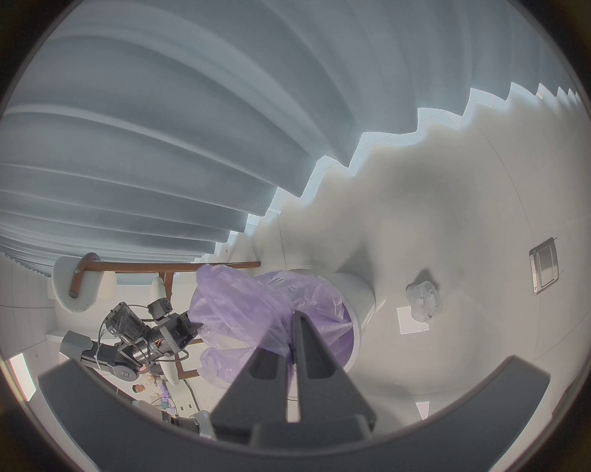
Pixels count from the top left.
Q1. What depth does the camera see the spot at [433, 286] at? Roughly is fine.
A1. The camera depth at the spot at [433, 286] is 0.27 m.

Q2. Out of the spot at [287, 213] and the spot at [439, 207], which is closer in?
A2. Between the spot at [287, 213] and the spot at [439, 207], the one that comes first in depth is the spot at [439, 207].

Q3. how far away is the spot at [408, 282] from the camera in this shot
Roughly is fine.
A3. From the viewpoint of this photo, the spot at [408, 282] is 0.36 m away.

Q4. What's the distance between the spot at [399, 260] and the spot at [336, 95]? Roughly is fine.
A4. The estimated distance from the spot at [336, 95] to the spot at [399, 260] is 0.44 m.

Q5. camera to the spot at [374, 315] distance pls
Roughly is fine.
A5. From the lens, the spot at [374, 315] is about 0.40 m away.

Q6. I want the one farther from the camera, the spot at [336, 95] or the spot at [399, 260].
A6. Checking the spot at [336, 95] against the spot at [399, 260], the farther from the camera turns out to be the spot at [399, 260].

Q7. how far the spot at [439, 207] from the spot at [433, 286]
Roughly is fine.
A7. A straight line from the spot at [439, 207] to the spot at [433, 286] would be 0.21 m long.

